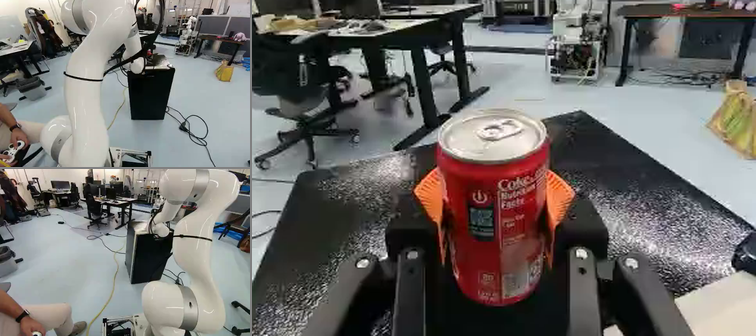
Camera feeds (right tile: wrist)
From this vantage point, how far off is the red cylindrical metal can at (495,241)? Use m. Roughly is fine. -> 0.16 m
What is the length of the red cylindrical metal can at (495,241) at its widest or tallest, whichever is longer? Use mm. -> 114 mm
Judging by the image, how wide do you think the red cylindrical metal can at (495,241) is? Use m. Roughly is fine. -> 0.05 m
